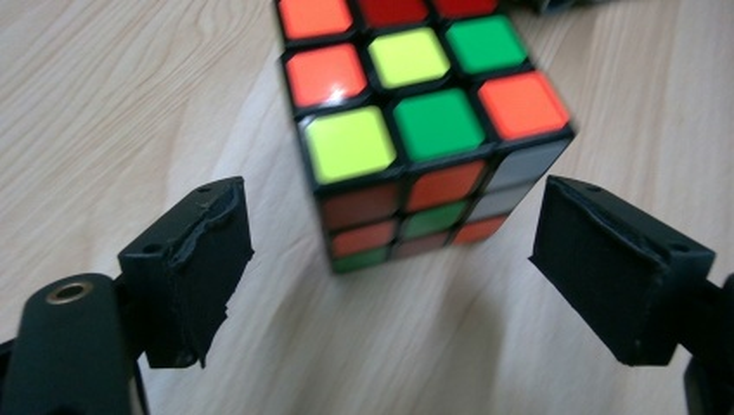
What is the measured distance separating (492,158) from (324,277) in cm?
6.6

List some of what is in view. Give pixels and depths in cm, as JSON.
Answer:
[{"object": "multicoloured plastic puzzle cube", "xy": [407, 130], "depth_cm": 7.7}]

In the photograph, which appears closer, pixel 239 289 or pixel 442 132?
pixel 442 132

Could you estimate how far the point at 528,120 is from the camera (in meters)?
0.078

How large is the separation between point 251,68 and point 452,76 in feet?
0.350

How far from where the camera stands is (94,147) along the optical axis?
0.459 ft

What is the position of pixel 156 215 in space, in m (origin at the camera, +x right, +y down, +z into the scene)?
(-0.072, 0.003, 0.128)

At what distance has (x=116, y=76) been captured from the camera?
6.13 inches

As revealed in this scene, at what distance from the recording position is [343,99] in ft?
0.263

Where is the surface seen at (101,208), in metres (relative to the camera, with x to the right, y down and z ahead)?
(-0.092, 0.000, 0.129)

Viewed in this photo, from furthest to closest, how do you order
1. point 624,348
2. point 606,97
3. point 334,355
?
point 606,97 > point 334,355 > point 624,348

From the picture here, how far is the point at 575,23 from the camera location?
0.176 metres

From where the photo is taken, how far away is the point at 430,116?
3.09 inches

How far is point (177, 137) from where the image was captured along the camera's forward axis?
5.61 inches

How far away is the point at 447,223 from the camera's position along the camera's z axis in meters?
0.104

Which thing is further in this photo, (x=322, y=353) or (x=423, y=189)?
(x=322, y=353)

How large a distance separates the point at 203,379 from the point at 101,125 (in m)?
0.106

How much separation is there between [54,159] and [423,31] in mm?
139
